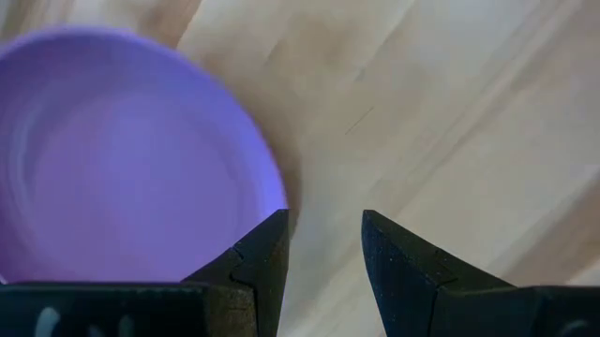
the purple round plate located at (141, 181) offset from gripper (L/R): 111 millimetres to the left
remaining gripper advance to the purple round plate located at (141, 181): 79 millimetres
